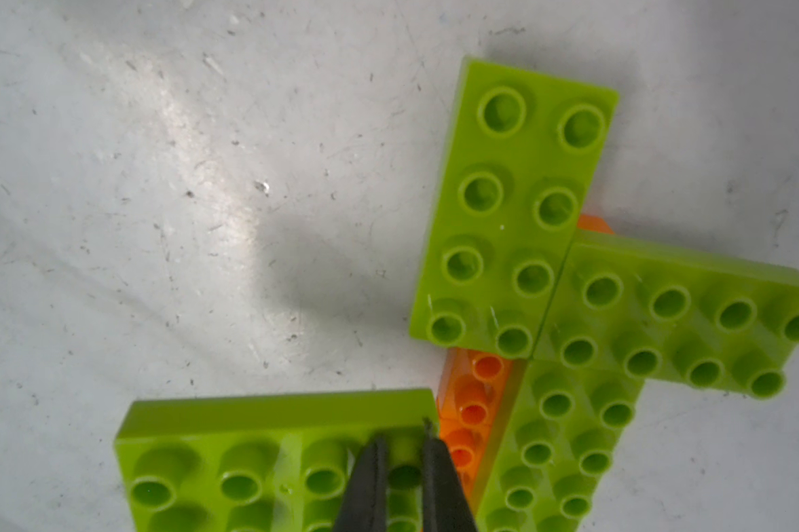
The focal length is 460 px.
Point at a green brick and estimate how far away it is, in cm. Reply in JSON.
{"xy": [692, 318], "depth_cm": 10.8}
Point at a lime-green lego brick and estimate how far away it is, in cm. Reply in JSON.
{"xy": [235, 471], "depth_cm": 8.7}
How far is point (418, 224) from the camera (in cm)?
12.4
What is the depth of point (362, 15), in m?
0.106
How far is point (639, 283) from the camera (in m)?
0.105
